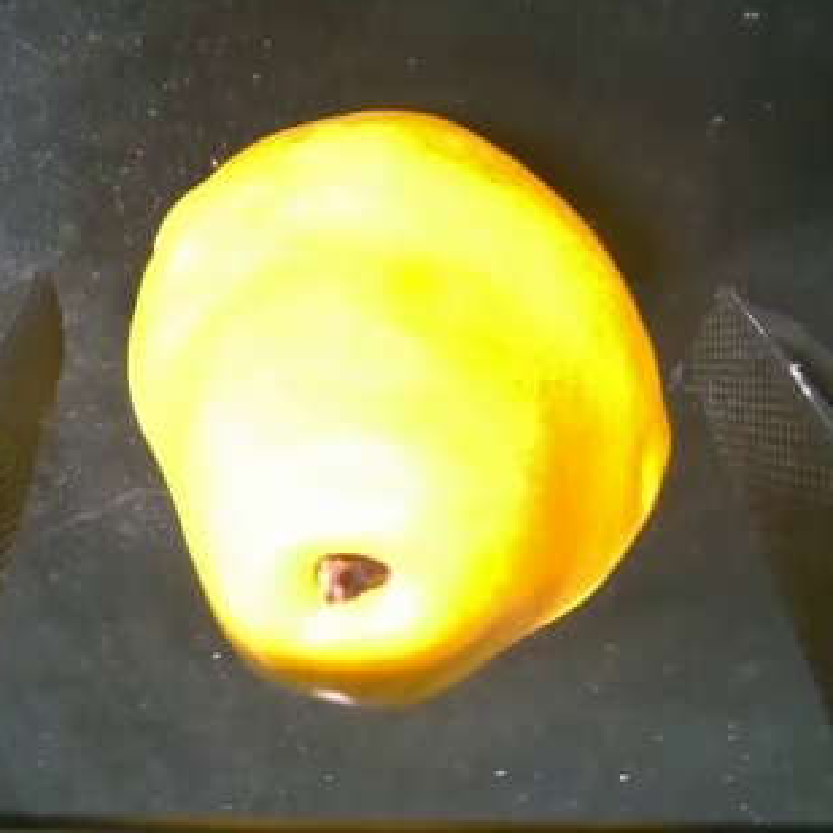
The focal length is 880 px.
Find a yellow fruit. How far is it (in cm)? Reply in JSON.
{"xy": [392, 370], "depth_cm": 8.9}
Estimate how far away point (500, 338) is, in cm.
9.2
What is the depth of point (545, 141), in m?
0.12
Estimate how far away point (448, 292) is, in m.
0.09
